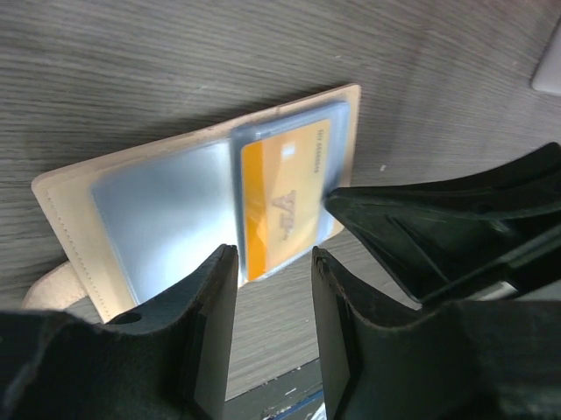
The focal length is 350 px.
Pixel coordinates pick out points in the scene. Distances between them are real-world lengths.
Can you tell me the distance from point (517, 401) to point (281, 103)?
0.519 ft

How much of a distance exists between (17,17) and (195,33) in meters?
0.06

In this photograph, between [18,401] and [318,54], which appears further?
[318,54]

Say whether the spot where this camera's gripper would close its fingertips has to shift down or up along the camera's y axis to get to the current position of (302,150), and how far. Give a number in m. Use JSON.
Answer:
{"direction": "up", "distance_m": 0.049}

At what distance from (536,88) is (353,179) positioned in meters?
0.25

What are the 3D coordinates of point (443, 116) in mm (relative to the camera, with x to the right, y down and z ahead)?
(127, -75, 268)

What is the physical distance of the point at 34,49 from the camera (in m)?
0.10

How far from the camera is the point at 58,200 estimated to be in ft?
0.40

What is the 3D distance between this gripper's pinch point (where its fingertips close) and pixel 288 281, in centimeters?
9.7

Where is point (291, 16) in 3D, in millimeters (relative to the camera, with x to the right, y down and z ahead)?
(4, -87, 152)

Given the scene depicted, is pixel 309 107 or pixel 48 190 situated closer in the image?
pixel 48 190

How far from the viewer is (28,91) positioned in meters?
0.11

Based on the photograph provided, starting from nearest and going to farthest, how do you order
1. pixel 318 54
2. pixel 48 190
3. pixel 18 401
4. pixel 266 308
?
pixel 18 401 < pixel 48 190 < pixel 318 54 < pixel 266 308

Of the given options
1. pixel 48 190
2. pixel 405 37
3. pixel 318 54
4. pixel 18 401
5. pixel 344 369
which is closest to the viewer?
pixel 18 401

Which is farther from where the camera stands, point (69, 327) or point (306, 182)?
point (306, 182)

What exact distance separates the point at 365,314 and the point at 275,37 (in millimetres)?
129

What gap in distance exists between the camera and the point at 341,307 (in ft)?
0.27

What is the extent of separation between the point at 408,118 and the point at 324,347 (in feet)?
0.62

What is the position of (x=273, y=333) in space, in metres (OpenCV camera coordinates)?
(-0.006, 0.092, 0.258)

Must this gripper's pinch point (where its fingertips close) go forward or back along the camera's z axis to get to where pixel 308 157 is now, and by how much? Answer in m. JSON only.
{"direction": "forward", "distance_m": 0.027}

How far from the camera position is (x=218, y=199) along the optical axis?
161 millimetres

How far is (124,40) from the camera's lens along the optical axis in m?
0.12

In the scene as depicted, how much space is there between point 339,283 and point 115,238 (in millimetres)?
93

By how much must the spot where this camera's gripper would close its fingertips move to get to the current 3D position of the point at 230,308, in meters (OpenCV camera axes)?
(-0.015, 0.017, -0.025)

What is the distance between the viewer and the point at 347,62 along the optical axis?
183mm

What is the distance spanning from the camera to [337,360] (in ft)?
0.28

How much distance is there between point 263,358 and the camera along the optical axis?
266 mm
